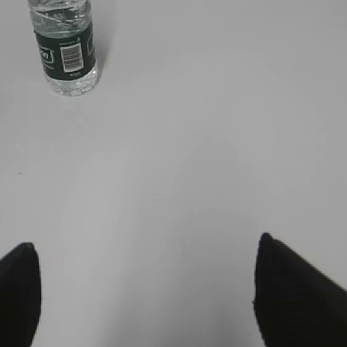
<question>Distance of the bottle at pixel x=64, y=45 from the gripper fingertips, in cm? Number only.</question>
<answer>33.2</answer>
